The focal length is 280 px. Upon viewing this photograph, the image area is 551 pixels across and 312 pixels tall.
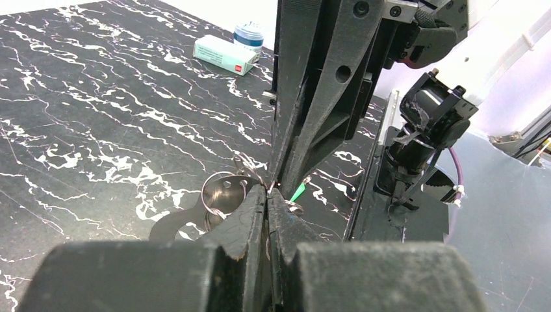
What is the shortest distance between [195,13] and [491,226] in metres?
0.80

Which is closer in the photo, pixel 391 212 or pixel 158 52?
pixel 391 212

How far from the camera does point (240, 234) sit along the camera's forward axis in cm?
8.3

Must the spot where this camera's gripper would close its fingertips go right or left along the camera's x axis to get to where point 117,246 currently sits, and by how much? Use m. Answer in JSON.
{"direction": "left", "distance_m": 0.016}

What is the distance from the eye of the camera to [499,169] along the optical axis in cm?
55.7

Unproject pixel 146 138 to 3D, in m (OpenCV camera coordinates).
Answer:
(-0.166, -0.028, 0.375)

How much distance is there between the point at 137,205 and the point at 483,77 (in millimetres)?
435

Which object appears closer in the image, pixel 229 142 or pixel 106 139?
pixel 106 139

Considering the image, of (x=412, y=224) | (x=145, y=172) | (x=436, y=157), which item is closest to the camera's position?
(x=145, y=172)

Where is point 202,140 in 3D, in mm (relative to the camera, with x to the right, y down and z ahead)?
(-96, -26, 399)

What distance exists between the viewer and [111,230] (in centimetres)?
27.3

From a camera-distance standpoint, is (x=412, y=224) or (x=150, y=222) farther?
(x=412, y=224)

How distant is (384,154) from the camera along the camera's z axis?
1.530ft

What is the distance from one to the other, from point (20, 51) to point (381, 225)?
2.007 ft

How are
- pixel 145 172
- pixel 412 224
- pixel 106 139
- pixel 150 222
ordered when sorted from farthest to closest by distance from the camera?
pixel 412 224, pixel 106 139, pixel 145 172, pixel 150 222

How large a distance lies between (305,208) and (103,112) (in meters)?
0.31

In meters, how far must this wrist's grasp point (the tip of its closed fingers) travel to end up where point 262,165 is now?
0.24

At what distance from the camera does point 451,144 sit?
0.40m

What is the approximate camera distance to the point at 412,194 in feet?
1.34

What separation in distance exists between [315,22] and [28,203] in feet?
1.02

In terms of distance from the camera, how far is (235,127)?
17.37 inches

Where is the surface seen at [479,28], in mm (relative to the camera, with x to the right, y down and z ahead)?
(261, -162, 347)

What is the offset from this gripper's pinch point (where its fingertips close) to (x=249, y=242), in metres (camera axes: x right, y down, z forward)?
(-0.003, 0.005, -0.074)

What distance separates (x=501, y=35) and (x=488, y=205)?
27.3 centimetres

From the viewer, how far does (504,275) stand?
35.7cm

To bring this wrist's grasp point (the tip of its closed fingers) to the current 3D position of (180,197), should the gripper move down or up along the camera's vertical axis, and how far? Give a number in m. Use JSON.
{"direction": "down", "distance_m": 0.026}

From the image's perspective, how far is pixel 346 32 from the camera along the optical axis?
14.7 centimetres
